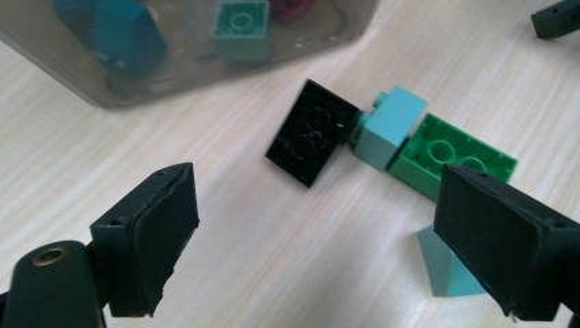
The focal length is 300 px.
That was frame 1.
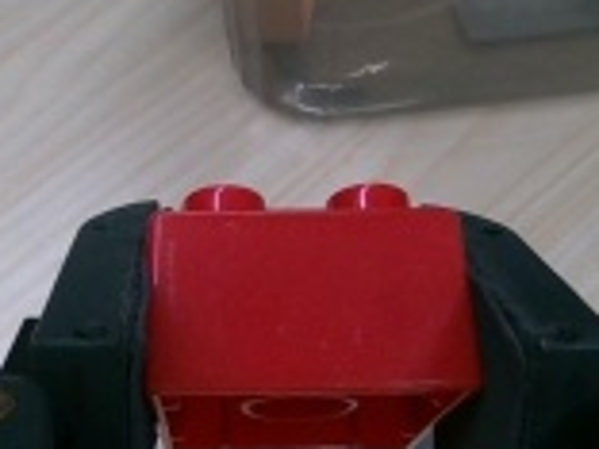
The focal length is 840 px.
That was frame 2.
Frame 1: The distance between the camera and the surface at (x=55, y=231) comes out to sixteen centimetres.
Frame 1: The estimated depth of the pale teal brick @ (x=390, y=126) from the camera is fourteen centimetres.
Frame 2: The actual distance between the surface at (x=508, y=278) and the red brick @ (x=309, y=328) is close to two centimetres.
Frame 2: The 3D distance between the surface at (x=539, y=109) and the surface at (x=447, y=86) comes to three centimetres.
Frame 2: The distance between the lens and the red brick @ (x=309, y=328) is nine centimetres.
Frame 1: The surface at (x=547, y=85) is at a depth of nineteen centimetres.
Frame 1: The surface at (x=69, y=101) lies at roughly nineteen centimetres from the camera.
